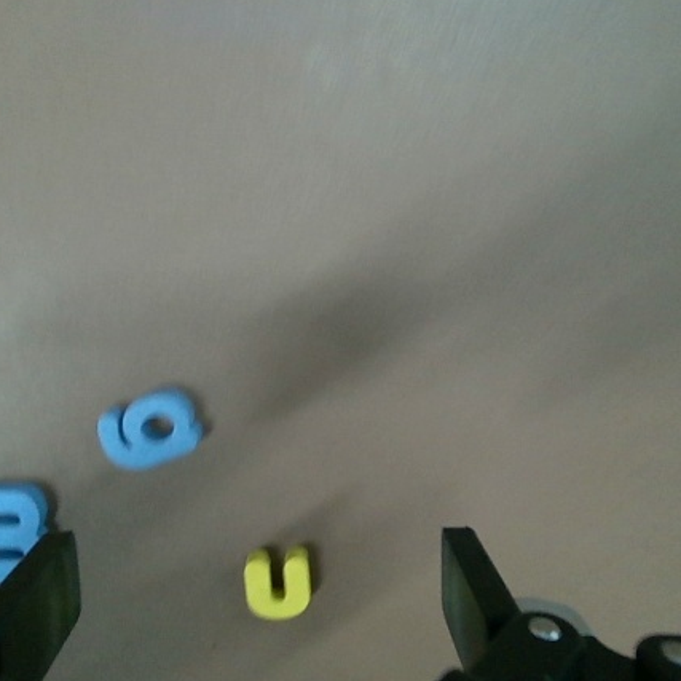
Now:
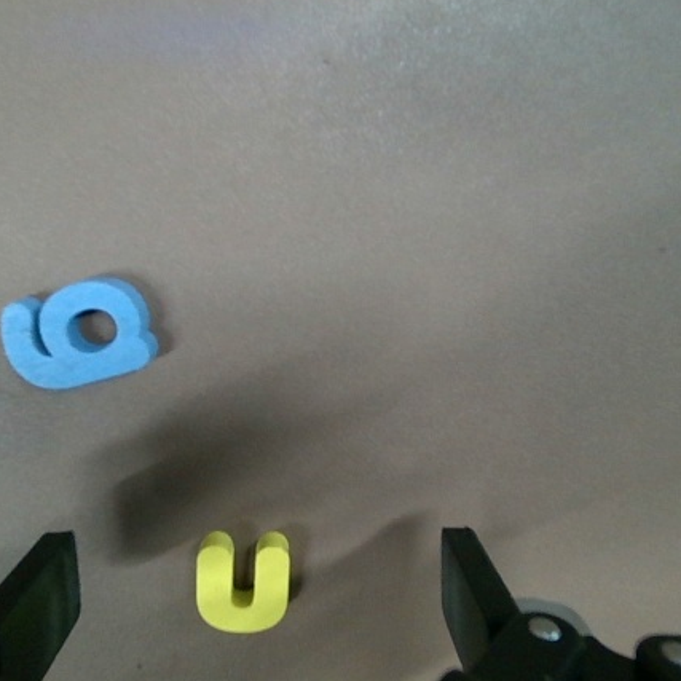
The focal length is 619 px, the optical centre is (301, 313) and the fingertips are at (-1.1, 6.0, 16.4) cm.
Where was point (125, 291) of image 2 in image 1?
[177, 397]
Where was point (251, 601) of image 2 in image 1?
[284, 596]
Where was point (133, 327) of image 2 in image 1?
[184, 421]
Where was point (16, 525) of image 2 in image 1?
[120, 559]
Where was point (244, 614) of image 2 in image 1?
[280, 606]
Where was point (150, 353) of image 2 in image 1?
[198, 436]
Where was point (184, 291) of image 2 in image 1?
[217, 390]
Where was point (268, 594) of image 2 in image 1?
[295, 589]
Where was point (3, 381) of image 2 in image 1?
[102, 467]
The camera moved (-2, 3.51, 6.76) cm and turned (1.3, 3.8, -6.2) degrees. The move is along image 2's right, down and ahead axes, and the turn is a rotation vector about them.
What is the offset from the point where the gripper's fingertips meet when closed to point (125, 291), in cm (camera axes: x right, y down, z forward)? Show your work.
In image 1: (177, 397)
Lens distortion: small
Without the rotation = (177, 397) rotated by (-1.3, -3.8, 6.2) degrees = (124, 396)
Disparity in y = 396 − 291 = 105 px
Pixels from centre = 396 − 313 = 83 px
Depth = (focal length × move down − pixels from centre × move ahead) / disparity = (619 × 3.51 − 83 × 6.76) / 105 = (2172.69 − 561.08) / 105 = 1611.61 / 105 = 15.3 cm
Right of the camera = (x − centre x) × depth / focal length = (125 − 301) × 15.3 / 619 = -4.4 cm
Down from the camera = (y − centre y) × depth / focal length = (291 − 313) × 15.3 / 619 = -0.5 cm
Offset = (right, down, depth) − fingertips = (-4.4, -0.5, 15.3) − (-1.1, 6.0, 16.4) = (-3.3, -6.5, -1.1) cm
Would closing now pinch that exact spot? no
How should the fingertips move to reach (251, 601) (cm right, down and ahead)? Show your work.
In image 1: (284, 596)
Lens distortion: small
Without the rotation = (284, 596) rotated by (-1.3, -3.8, 6.2) degrees = (211, 609)
Disparity in x = 211 − 251 = -40 px
Pixels from centre = 211 − 301 = -90 px
Depth = (focal length × move right − pixels from centre × move ahead) / disparity = (619 × (-2) − (-90) × 6.76) / (-40) = (-1238 − (-608.4)) / (-40) = -629.6 / (-40) = 15.7 cm
Right of the camera = (x − centre x) × depth / focal length = (251 − 301) × 15.7 / 619 = -1.3 cm
Down from the camera = (y − centre y) × depth / focal length = (601 − 313) × 15.7 / 619 = 7.3 cm
Offset = (right, down, depth) − fingertips = (-1.3, 7.3, 15.7) − (-1.1, 6.0, 16.4) = (-0.2, 1.3, -0.7) cm
Would closing now pinch that exact spot? maybe
